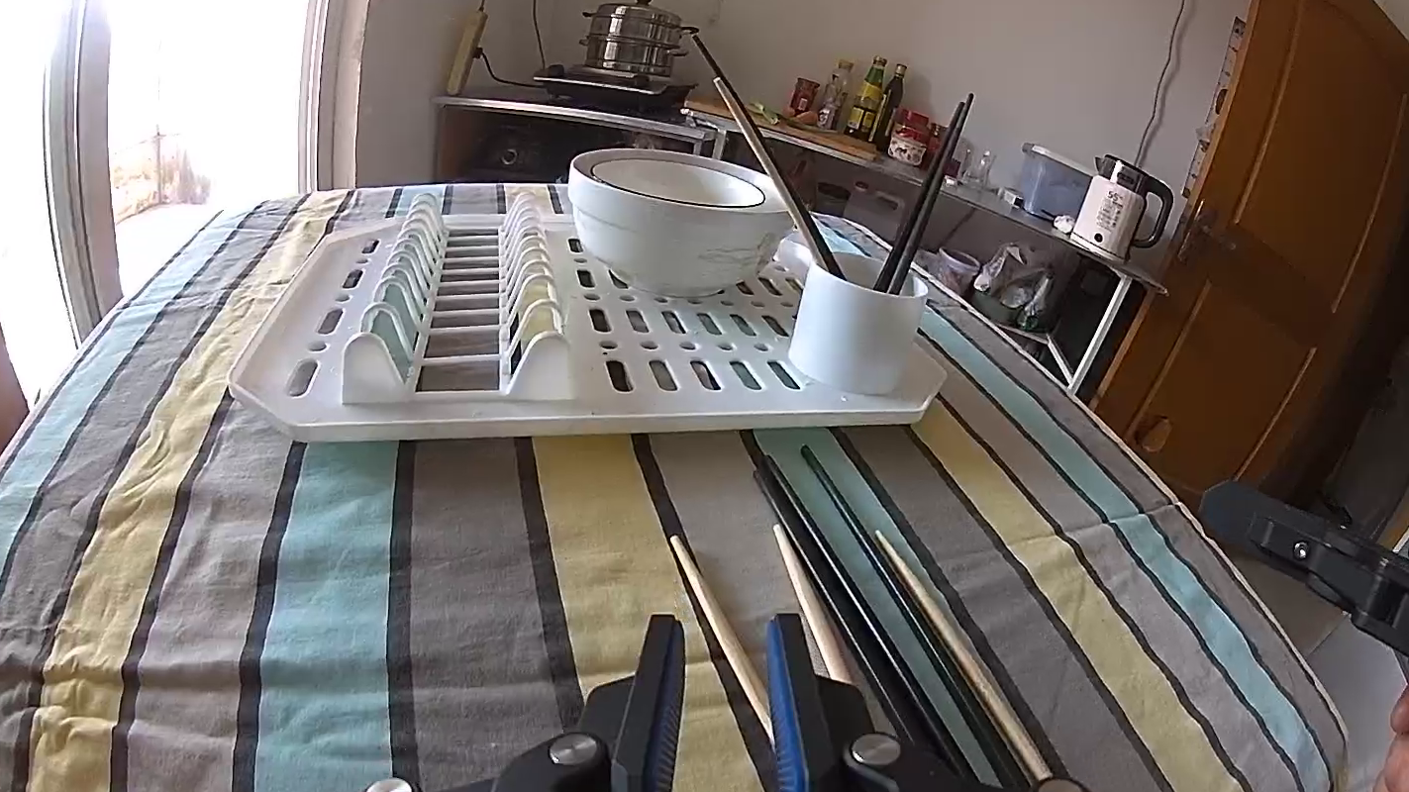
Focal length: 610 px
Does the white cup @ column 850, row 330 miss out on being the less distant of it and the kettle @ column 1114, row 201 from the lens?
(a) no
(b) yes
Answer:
(a) no
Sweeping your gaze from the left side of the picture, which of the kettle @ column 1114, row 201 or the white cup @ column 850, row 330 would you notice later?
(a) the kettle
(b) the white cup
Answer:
(a) the kettle
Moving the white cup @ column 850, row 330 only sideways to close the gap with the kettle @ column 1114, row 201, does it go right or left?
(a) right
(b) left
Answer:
(a) right
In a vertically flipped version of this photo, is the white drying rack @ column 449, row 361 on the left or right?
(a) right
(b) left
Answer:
(b) left
